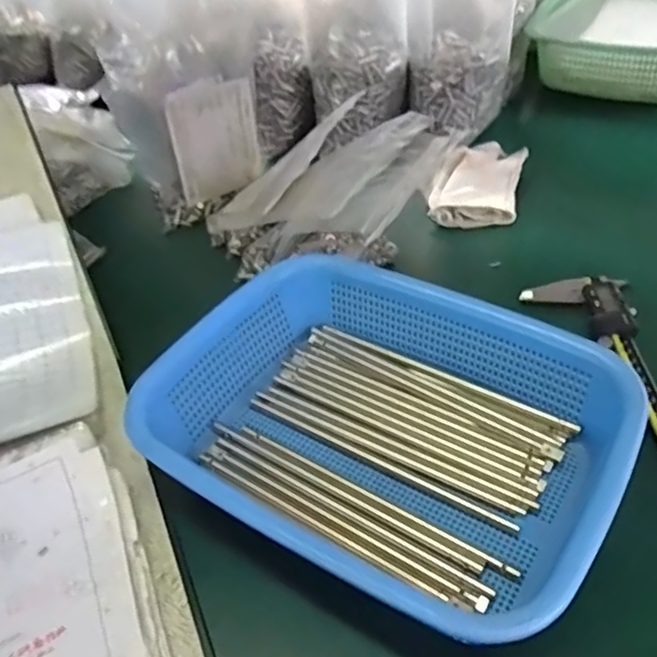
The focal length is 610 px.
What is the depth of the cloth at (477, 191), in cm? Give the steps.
Endpoints: (431, 186), (518, 185)
Physical size ≈ 9.1 cm
Apparent size = sqrt((518 - 431)^2 + (186 - 185)^2) = 87 px
Distance = focal length * physical size / apparent size = 610 * 9.1 / 87 = 63.8 cm
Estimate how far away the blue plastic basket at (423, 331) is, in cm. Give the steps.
Endpoints: (173, 343), (597, 554)
Physical size ≈ 30.8 cm
Apparent size = sqrt((597 - 173)^2 + (554 - 343)^2) = 474 px
Distance = focal length * physical size / apparent size = 610 * 30.8 / 474 = 39.6 cm
